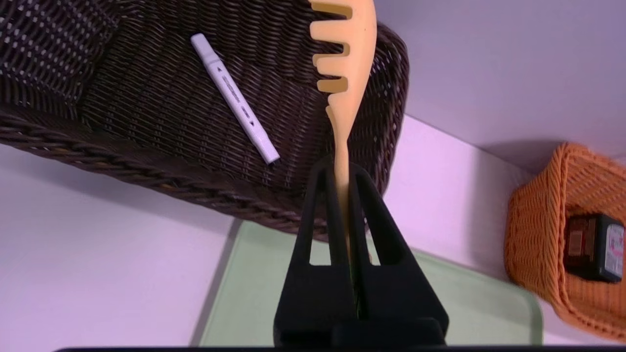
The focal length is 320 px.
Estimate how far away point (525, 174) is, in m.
0.45
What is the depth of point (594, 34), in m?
0.24
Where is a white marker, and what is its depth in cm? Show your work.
Pixel: (234, 98)
Endpoints: (194, 34), (273, 161)
Size in the image = √((273 − 194)² + (161 − 34)²) = 150 px
Physical size ≈ 14.8 cm
Distance = focal length × physical size ÷ size in the image = 320 × 14.8 ÷ 150 = 31.6 cm
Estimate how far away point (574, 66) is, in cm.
27.0
